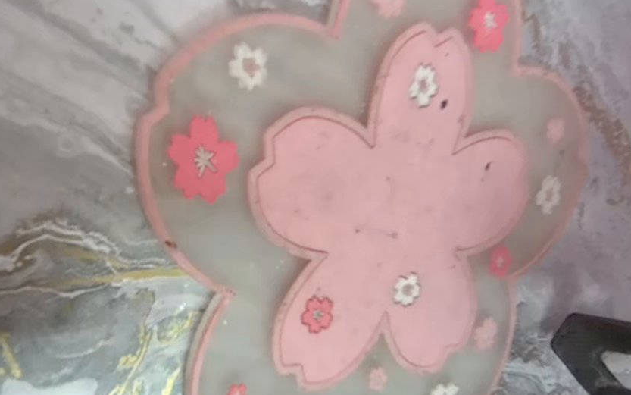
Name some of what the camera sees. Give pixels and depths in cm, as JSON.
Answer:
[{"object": "pink flower coaster", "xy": [369, 190], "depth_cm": 14.7}]

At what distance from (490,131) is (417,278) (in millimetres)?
48

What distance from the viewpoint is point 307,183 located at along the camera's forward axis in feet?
0.44

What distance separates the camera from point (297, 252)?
0.14m

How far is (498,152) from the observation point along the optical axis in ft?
0.56

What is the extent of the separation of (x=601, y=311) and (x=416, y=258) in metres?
0.11

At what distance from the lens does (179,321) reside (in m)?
0.12

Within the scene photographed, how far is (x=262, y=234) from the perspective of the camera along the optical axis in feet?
0.43

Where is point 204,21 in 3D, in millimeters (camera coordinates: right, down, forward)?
(-25, -37, 112)

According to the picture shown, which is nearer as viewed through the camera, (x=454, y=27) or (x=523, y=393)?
(x=454, y=27)

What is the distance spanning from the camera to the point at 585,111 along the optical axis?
0.636 ft

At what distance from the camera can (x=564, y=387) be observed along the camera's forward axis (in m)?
0.23

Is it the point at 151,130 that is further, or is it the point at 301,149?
the point at 301,149

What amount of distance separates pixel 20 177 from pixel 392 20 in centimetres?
9.8

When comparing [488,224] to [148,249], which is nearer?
[148,249]

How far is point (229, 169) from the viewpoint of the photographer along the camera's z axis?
122 millimetres

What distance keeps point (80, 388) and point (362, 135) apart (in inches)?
3.68

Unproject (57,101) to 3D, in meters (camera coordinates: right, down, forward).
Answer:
(-0.053, -0.019, 0.098)
